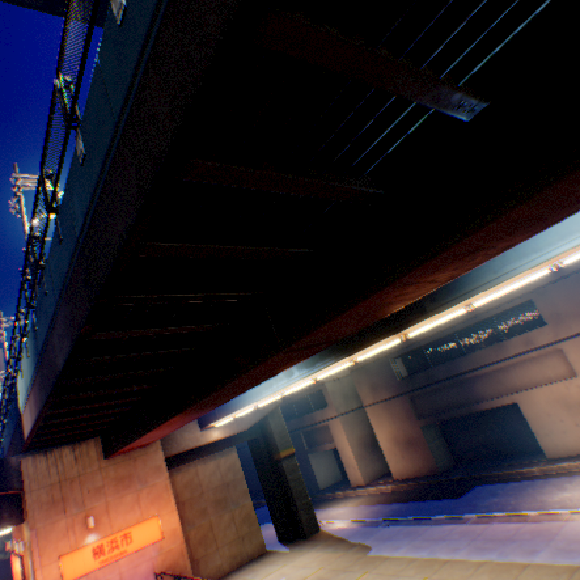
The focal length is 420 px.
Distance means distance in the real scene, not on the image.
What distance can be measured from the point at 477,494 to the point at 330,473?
2052cm

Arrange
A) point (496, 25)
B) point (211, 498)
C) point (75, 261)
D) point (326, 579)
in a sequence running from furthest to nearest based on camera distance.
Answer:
point (211, 498)
point (326, 579)
point (75, 261)
point (496, 25)

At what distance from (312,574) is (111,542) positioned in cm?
915

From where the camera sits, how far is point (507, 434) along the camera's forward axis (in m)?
29.3

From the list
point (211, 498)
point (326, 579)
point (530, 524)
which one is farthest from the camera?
point (211, 498)

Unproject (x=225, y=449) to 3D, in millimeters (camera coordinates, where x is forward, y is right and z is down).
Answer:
(26894, -4246, 10193)

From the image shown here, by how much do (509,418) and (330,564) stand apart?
16152 millimetres

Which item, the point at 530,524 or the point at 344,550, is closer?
the point at 530,524

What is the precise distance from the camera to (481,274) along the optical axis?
11.0m

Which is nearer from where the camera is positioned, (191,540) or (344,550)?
(344,550)

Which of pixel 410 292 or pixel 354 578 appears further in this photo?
pixel 354 578

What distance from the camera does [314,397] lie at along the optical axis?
40812 millimetres

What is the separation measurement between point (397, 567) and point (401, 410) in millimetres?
16636

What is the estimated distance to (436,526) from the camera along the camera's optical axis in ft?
65.6

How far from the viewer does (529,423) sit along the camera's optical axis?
2628 centimetres

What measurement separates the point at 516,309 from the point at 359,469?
18.7 meters

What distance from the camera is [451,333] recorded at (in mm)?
29564

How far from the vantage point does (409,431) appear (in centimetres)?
3271

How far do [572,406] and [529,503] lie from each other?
704 cm

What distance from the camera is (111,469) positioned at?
2008 cm

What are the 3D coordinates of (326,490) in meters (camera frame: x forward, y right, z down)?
(39.33, 3.11, 18.23)

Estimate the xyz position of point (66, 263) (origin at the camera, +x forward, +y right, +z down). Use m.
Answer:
(8.08, -4.56, -0.54)

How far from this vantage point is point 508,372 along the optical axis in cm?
2713
